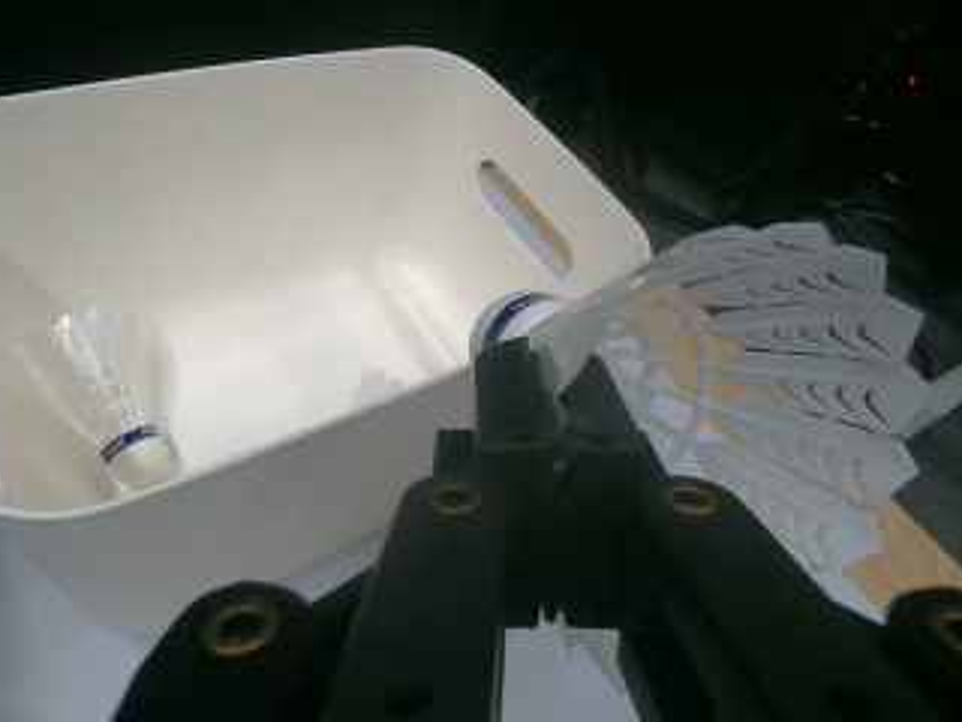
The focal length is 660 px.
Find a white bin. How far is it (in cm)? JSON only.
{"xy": [245, 200], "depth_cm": 34.4}
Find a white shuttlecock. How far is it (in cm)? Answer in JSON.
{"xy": [85, 365], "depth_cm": 29.4}
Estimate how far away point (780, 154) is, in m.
1.340
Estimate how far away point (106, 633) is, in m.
0.276
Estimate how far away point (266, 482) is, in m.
0.201
